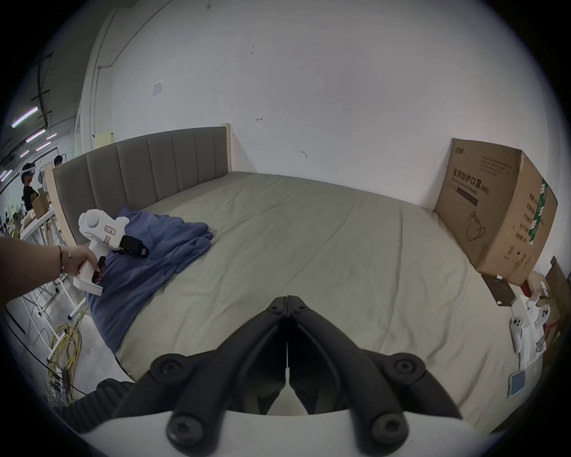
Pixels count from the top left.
Check whether the spot at pixel 148,252 lies at a greater depth than the spot at pixel 190,336.
A) Yes
B) No
Answer: A)
Check whether the spot at pixel 308,240 lies at a greater depth than the spot at pixel 389,183.
A) Yes
B) No
Answer: B)
Check whether the spot at pixel 252,305 lies at a greater depth than the spot at pixel 368,216.
A) No
B) Yes
Answer: A)
Range to the spot at pixel 324,254?
A) 13.3 cm
B) 23.7 cm
C) 42.2 cm
Answer: C)
